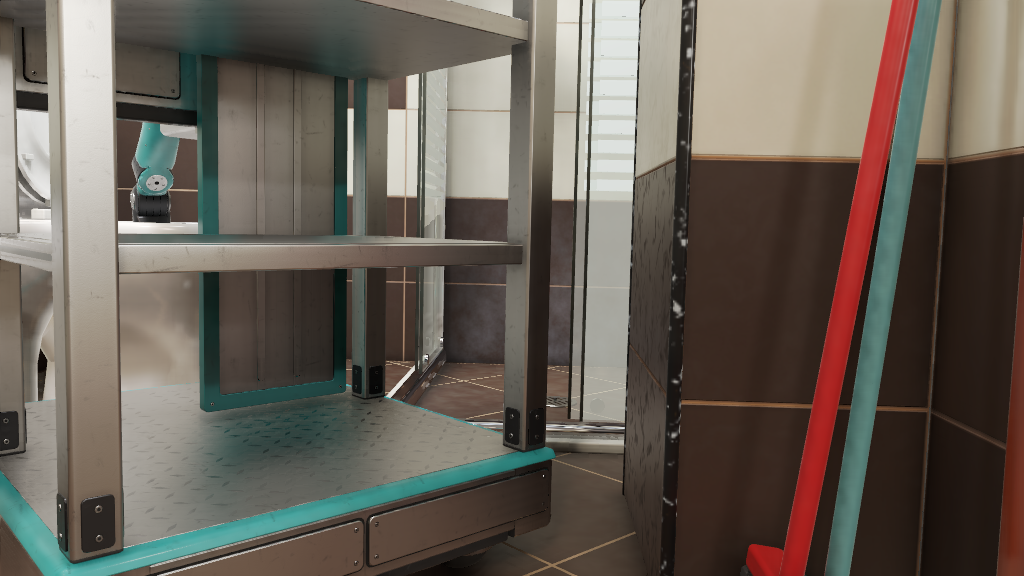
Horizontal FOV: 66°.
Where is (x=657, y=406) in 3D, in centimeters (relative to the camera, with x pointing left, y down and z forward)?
(-16.6, 13.5, 90.0)

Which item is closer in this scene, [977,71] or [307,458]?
[977,71]

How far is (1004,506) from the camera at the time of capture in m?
0.626

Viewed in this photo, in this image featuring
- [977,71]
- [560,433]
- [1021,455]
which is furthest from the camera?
[560,433]

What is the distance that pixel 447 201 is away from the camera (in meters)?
2.296

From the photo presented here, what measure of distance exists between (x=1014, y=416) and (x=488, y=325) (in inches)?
69.52

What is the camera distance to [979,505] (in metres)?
0.707

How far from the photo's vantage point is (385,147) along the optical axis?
120.2 centimetres

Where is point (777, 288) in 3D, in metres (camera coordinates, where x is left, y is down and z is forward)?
(-0.269, 0.001, 0.798)

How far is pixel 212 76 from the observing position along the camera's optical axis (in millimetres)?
1044

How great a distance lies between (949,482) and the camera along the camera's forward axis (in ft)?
2.493

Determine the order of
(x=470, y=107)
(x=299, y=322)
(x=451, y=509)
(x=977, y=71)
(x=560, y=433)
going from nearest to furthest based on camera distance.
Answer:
(x=977, y=71) < (x=451, y=509) < (x=299, y=322) < (x=560, y=433) < (x=470, y=107)

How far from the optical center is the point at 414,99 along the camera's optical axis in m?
2.276

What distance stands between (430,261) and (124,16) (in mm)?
420

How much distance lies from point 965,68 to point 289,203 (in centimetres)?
84.9

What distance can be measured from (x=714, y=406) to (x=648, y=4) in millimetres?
577

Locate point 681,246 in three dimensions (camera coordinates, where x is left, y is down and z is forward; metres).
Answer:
(-0.171, -0.042, 0.795)

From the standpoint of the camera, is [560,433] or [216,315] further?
[560,433]

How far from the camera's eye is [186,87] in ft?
3.507

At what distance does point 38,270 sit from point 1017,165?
1.194 metres

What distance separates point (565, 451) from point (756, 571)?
0.703 m

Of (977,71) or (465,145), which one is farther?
(465,145)

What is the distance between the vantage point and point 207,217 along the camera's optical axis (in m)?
1.053
